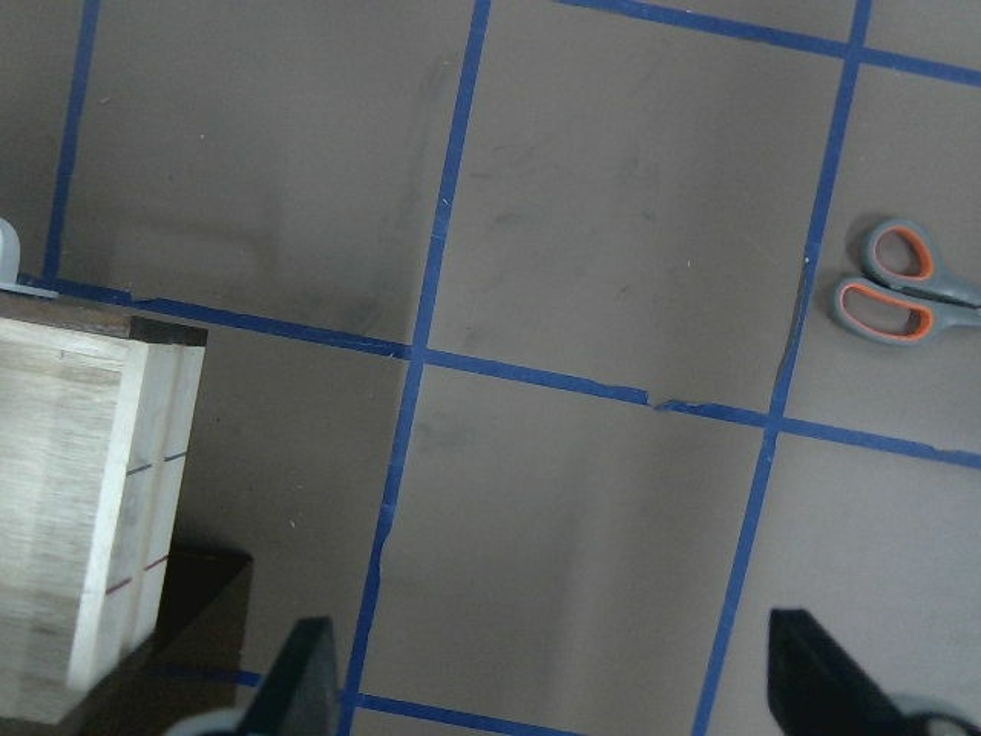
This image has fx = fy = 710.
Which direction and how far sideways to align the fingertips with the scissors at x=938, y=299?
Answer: right 0.269 m
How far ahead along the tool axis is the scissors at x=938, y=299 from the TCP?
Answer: 0.304 m
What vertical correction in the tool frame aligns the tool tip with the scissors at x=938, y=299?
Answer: up 0.072 m
